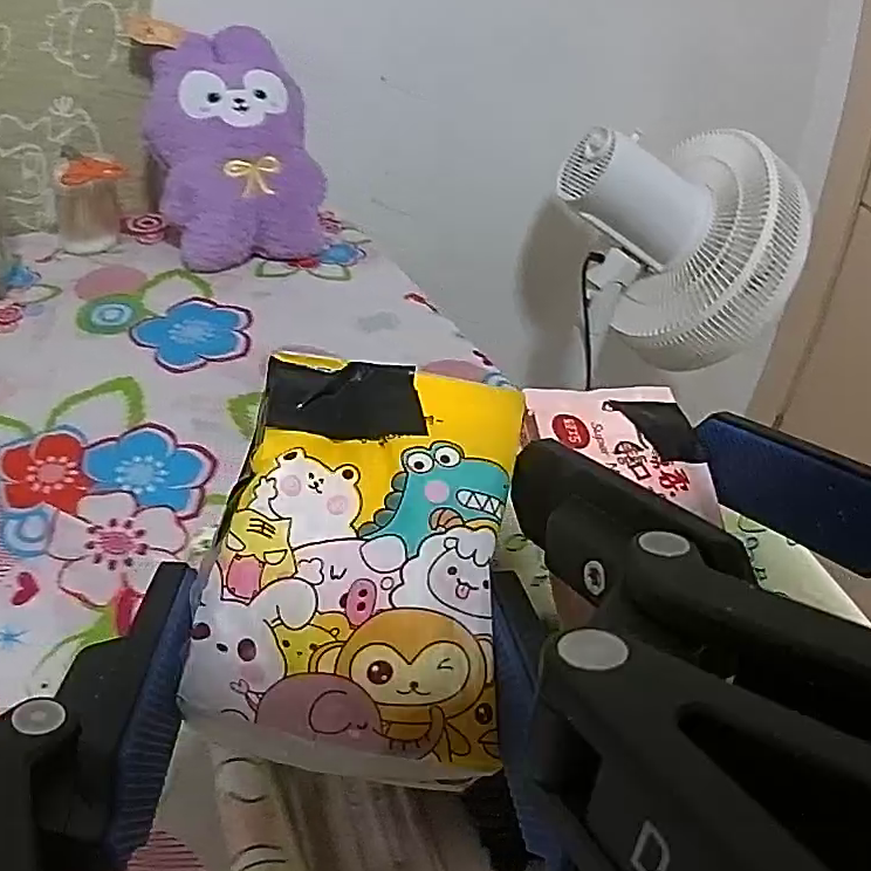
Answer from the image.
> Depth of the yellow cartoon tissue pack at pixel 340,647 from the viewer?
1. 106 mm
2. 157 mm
1. 106 mm
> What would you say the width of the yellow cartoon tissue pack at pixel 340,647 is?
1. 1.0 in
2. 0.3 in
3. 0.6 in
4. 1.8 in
4. 1.8 in
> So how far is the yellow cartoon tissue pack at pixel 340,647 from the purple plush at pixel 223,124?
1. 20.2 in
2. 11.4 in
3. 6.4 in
1. 20.2 in
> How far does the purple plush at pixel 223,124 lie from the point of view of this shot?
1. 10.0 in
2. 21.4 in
2. 21.4 in
